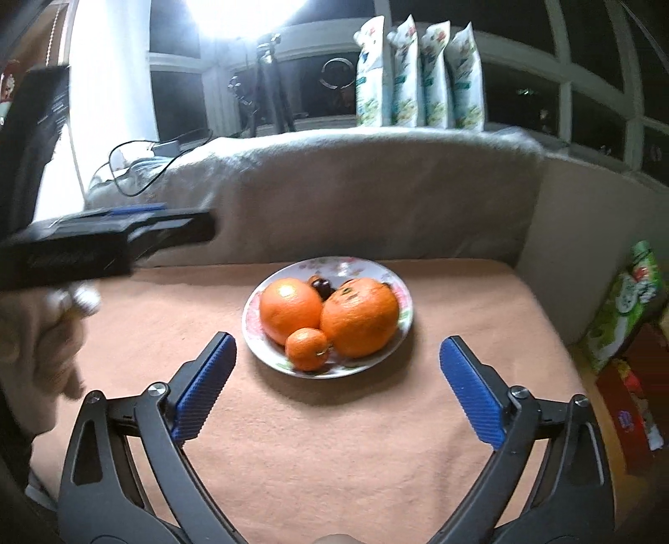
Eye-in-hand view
Relative to the dark cherry @ [322, 286], where is the floral plate @ [251, 331] along the camera's left/right, up/down and forward/back axes? Answer in meters.

0.072 left, 0.044 down and 0.031 back

Is the small mandarin @ [307, 350] too wide relative to a 0.019 metres gripper opening?

Yes.

